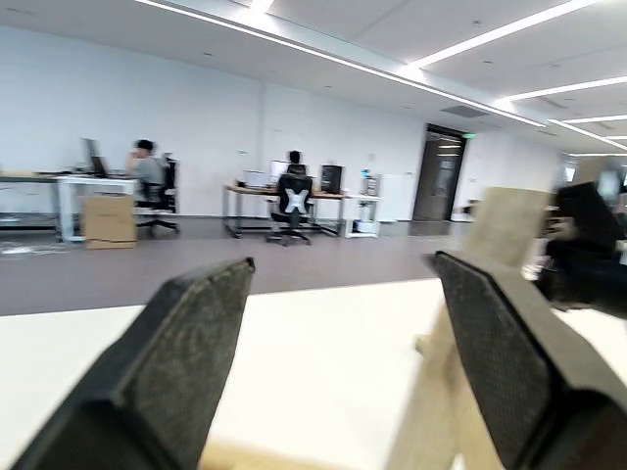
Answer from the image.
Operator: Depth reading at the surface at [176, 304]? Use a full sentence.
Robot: The camera sees the surface at [176, 304] at a depth of 0.061 m.
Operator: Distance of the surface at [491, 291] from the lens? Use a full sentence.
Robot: The distance between the lens and the surface at [491, 291] is 0.066 m.
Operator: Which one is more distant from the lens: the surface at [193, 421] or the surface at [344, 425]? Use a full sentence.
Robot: For the surface at [193, 421] versus the surface at [344, 425], the deeper object is the surface at [344, 425].
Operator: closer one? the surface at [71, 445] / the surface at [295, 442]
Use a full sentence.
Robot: Between the surface at [71, 445] and the surface at [295, 442], the one that comes first in depth is the surface at [71, 445].
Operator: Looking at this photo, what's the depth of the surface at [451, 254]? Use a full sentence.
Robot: Relative to the camera, the surface at [451, 254] sits at a depth of 0.088 m.
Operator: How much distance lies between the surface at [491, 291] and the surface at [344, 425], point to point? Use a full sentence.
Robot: distance from the surface at [491, 291] to the surface at [344, 425] is roughly 0.313 m
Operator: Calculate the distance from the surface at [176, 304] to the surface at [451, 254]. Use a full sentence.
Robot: The distance separating the surface at [176, 304] and the surface at [451, 254] is roughly 0.073 m.
